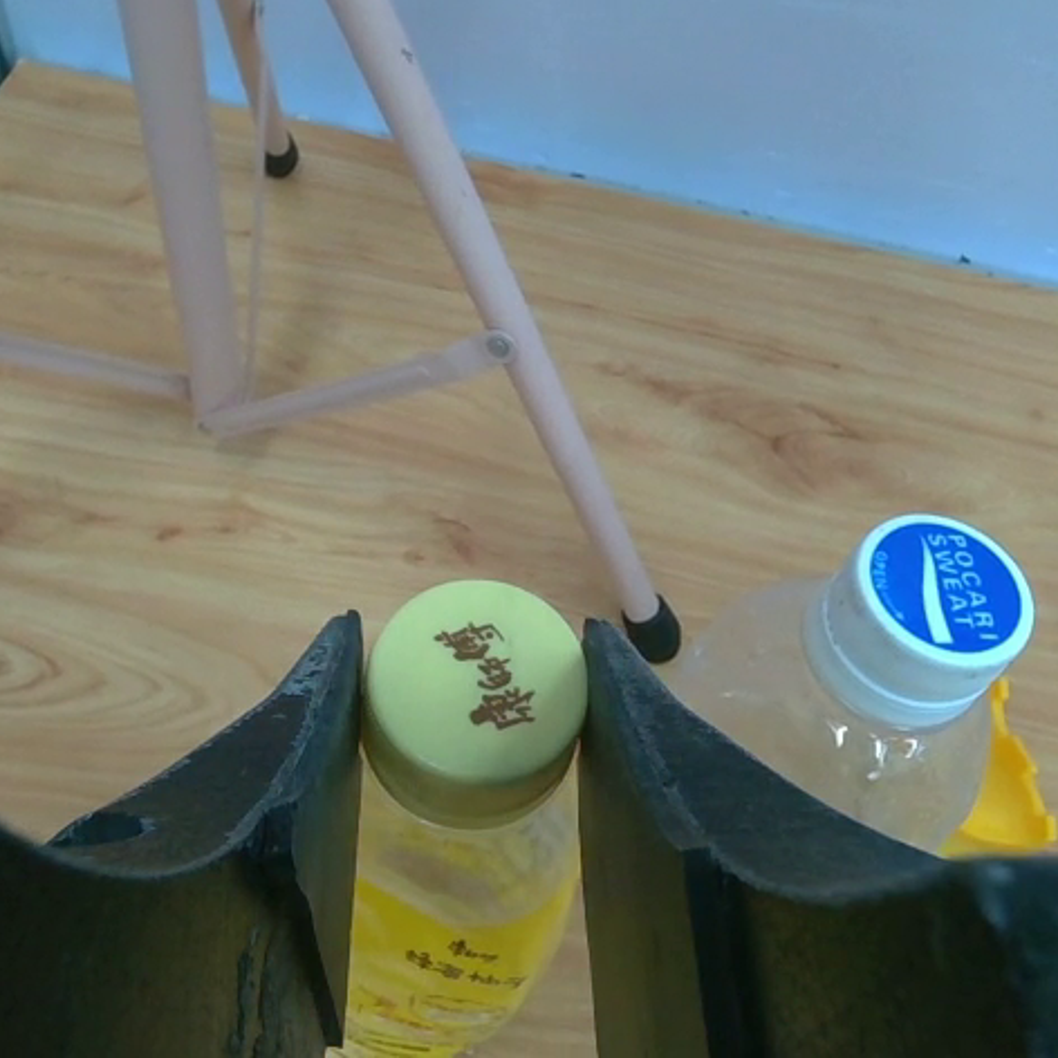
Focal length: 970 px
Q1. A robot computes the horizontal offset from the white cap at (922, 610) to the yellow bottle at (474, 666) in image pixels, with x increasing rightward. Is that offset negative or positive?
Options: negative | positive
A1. negative

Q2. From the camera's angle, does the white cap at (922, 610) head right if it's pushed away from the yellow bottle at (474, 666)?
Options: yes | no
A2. yes

